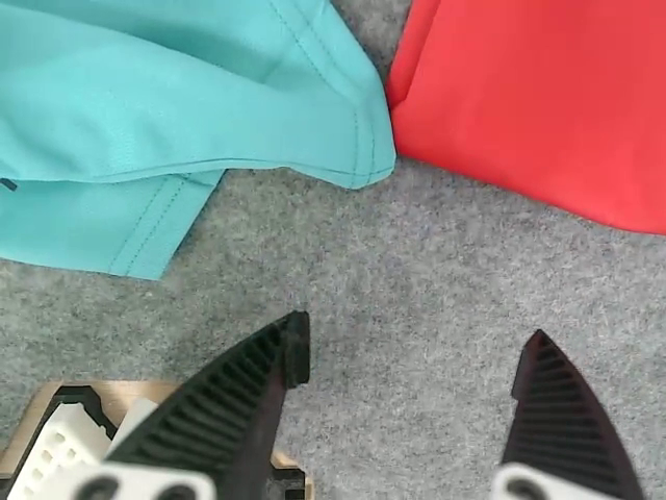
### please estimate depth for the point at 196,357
21.3 cm

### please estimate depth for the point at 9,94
17.4 cm

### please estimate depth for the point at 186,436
8.3 cm

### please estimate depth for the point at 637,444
25.4 cm

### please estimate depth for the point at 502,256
21.4 cm

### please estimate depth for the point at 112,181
18.6 cm

